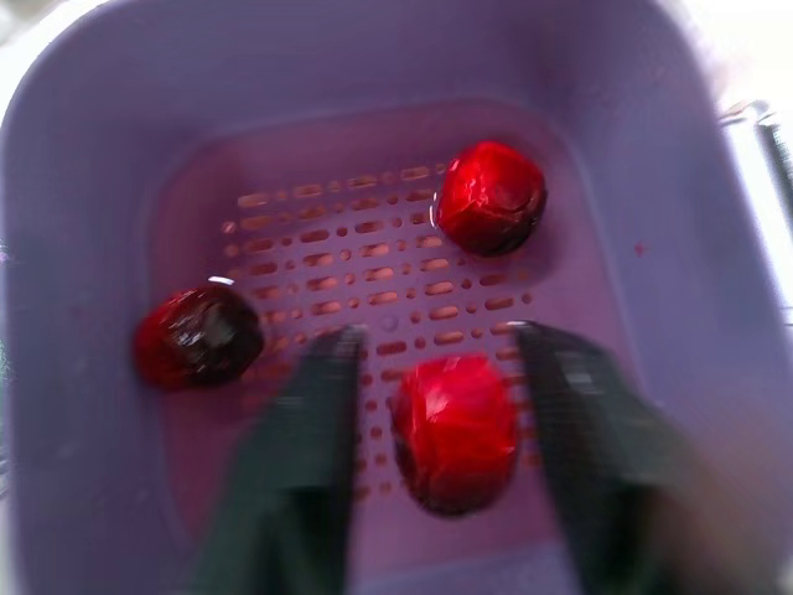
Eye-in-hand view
Operator: Is a left pan the correct fix for the pinched cherry at column 200, row 340 being off-centre?
Robot: yes
Operator: Suppose the pinched cherry at column 200, row 340 was accidentally set down in the red cherry at column 493, row 195's spot. To return it, should it go left or right in this view?
Robot: left
